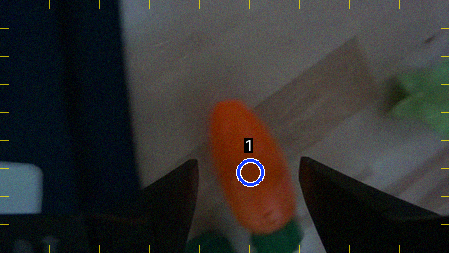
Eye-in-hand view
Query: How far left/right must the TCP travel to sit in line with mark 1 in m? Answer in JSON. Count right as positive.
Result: {"right_m": 0.001}
